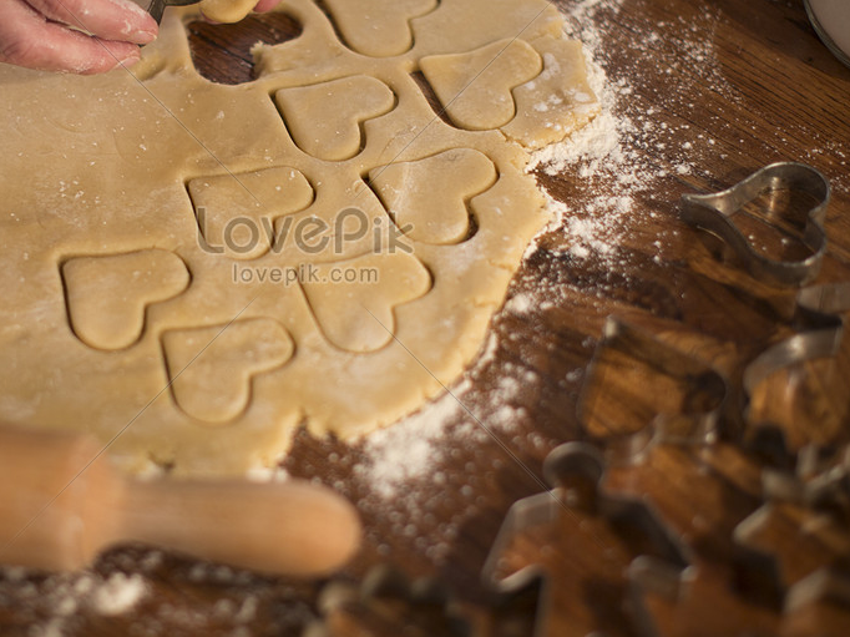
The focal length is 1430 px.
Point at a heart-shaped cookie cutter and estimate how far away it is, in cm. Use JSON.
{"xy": [748, 191], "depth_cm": 53.5}
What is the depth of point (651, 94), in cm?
57.9
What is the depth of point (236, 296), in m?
0.503
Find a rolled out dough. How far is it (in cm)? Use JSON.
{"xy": [170, 196], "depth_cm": 53.6}
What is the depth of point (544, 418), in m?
0.474
